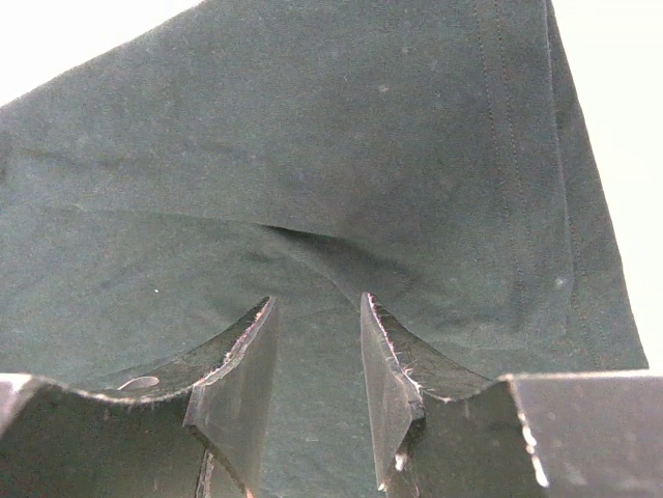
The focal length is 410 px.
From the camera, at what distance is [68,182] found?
0.632ft

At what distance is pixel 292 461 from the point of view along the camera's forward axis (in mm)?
248

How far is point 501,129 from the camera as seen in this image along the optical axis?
0.16m

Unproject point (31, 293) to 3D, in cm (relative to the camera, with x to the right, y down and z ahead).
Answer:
(-17.2, 2.3, 23.1)

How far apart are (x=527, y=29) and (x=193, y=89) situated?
0.13 metres

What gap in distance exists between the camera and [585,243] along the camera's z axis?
179 mm

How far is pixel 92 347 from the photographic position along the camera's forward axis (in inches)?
9.45

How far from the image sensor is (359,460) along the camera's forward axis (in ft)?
0.78

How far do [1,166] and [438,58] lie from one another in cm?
21.1

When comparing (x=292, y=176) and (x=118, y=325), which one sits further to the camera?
(x=118, y=325)

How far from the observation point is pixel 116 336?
23.4 cm

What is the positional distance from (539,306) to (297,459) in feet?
0.54

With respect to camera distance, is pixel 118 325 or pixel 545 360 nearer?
pixel 545 360

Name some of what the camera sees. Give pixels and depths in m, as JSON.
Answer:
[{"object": "black t-shirt", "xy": [363, 135], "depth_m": 0.164}]

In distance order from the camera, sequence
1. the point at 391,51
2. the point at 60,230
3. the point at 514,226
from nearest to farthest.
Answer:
the point at 391,51
the point at 514,226
the point at 60,230

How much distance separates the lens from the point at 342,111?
16.2 cm

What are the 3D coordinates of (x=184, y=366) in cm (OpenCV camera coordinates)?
(-3.1, 2.4, 8.5)
